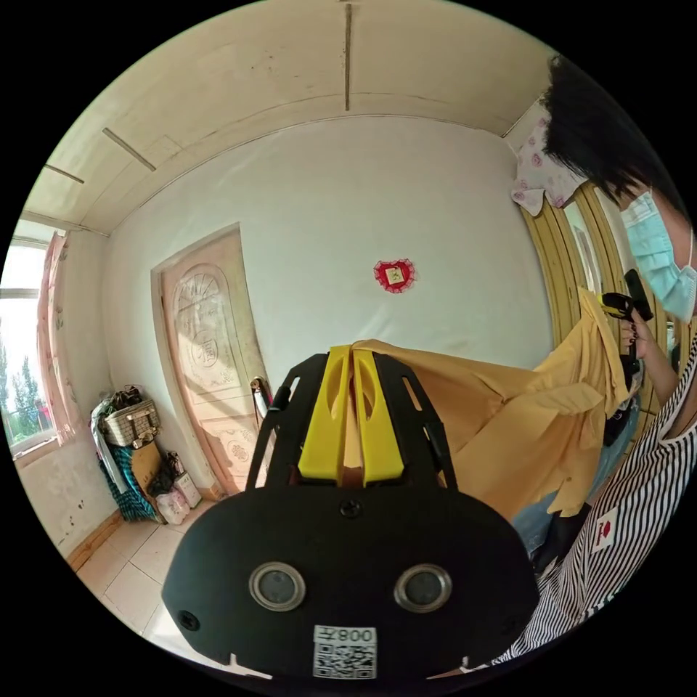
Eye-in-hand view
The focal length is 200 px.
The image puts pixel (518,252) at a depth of 112.3 cm.
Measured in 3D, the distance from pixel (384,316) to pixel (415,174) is 102.5 cm.
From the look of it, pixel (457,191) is 104.1 cm from the camera.
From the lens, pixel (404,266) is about 113.1 cm away.
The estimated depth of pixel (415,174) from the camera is 101.3 cm.
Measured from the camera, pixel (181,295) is 113.5 cm away.
